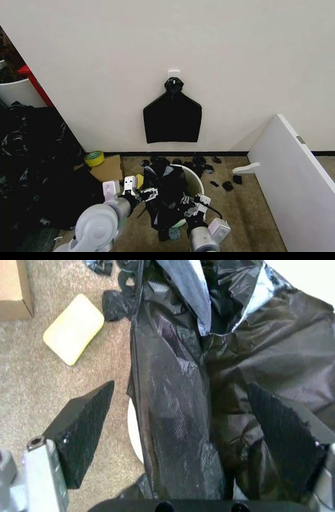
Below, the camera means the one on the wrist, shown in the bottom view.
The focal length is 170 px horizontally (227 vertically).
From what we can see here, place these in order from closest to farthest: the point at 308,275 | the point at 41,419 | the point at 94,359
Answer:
the point at 41,419 → the point at 94,359 → the point at 308,275

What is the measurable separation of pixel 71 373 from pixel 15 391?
9.9 centimetres

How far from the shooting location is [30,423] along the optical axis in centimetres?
33.0

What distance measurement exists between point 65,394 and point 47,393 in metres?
0.033

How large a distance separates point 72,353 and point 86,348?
4.0 centimetres

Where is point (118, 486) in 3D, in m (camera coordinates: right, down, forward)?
(-0.110, 0.168, 0.385)

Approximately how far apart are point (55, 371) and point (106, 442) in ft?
0.521

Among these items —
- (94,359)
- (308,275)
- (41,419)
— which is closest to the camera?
(41,419)

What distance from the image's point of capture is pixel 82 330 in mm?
363

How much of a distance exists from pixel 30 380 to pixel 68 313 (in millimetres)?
126

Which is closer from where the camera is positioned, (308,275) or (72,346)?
(72,346)

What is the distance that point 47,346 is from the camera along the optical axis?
0.355 m

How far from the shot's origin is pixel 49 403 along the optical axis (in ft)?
1.138

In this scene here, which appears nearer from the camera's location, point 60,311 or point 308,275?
point 60,311

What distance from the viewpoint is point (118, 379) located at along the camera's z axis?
1.344ft

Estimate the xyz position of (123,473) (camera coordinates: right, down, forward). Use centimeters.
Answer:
(-9.9, 15.0, 39.3)

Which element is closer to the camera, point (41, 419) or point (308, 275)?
point (41, 419)

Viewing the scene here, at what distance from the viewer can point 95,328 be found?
0.376 metres

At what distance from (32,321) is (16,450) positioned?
0.635 feet

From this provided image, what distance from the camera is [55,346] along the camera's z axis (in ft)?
1.116

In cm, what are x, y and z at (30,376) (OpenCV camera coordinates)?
(-27.3, -1.7, 33.7)

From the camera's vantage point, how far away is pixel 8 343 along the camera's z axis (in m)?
0.328

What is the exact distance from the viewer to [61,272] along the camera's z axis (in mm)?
382
